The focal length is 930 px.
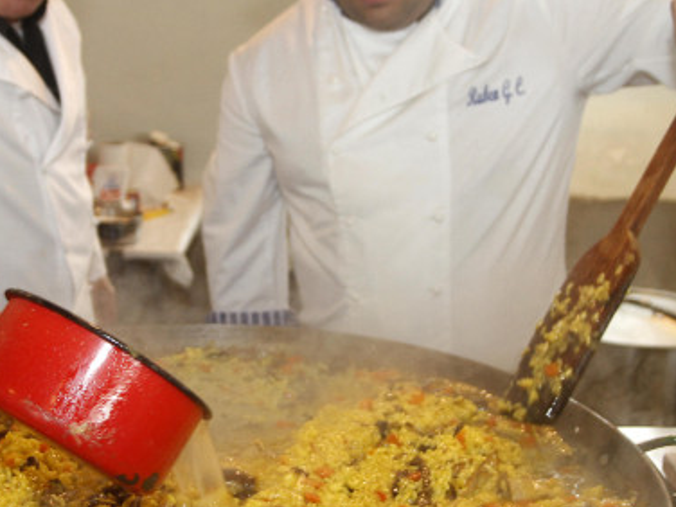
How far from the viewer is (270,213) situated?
8.84ft

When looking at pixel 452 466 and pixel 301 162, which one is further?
pixel 301 162

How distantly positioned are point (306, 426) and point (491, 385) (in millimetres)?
378

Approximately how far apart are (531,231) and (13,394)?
1.65 metres

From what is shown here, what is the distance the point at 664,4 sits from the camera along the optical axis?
2.25 m

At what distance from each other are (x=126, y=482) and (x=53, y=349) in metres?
0.21

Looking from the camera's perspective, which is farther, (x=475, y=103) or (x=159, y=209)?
(x=159, y=209)

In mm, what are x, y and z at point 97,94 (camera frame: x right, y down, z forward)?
(-1218, -810, 4634)

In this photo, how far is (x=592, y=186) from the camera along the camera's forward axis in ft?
15.1

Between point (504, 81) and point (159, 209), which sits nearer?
point (504, 81)

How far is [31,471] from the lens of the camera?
152cm

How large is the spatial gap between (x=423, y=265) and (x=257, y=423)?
32.5 inches

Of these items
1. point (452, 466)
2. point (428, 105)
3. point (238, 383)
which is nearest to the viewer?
point (452, 466)

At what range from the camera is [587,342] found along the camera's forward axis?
163 centimetres

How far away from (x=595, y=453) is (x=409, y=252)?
945 millimetres

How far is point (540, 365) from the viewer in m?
1.71

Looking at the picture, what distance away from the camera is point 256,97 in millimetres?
2575

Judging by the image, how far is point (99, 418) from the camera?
1159 mm

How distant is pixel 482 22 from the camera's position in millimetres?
2474

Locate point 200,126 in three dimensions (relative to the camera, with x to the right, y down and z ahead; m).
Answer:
(-0.70, -0.65, 4.70)

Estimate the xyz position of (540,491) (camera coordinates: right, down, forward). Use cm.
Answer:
(33, 39, 157)

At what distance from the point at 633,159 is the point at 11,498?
3.90 metres

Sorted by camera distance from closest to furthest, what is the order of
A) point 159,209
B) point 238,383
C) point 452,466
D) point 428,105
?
point 452,466 → point 238,383 → point 428,105 → point 159,209
